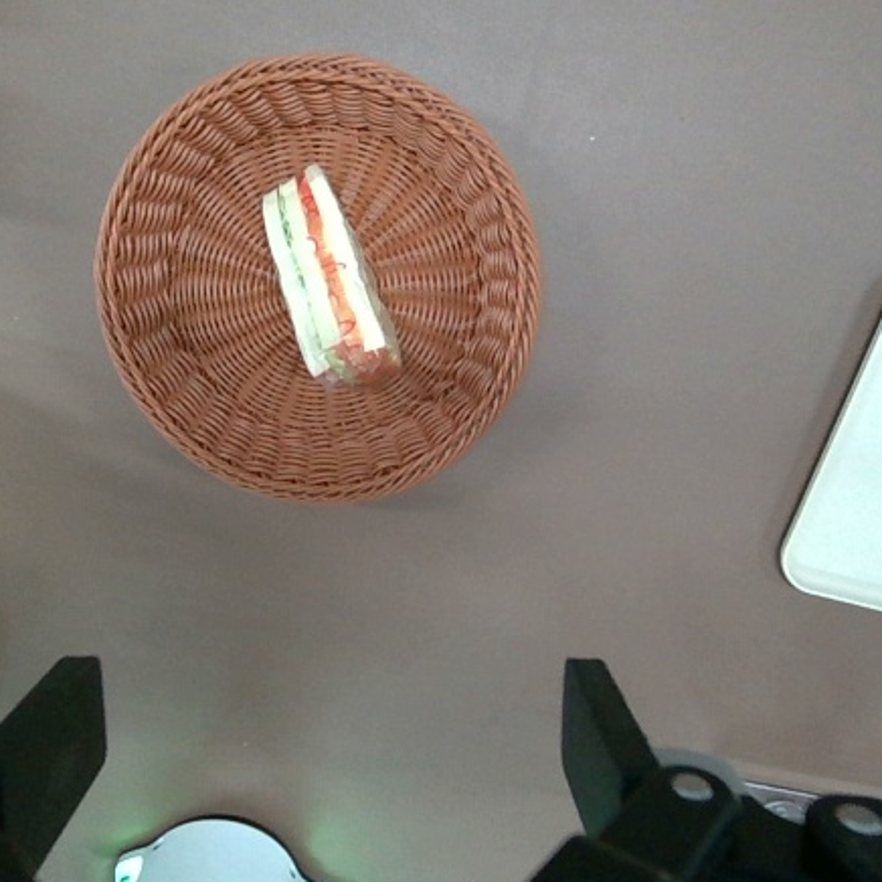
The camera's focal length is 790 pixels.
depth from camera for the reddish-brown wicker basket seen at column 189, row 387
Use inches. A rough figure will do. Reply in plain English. The z-distance from the camera to the reddish-brown wicker basket seen at column 189, row 387 is 22 in.
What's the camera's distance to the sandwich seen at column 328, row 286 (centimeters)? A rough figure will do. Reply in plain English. The sandwich seen at column 328, row 286 has a depth from the camera of 47 cm.
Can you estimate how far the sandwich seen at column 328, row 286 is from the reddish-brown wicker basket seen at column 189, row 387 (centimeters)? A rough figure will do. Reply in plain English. The vector from the reddish-brown wicker basket seen at column 189, row 387 to the sandwich seen at column 328, row 286 has a length of 15 cm.
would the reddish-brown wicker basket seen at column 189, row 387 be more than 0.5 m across no
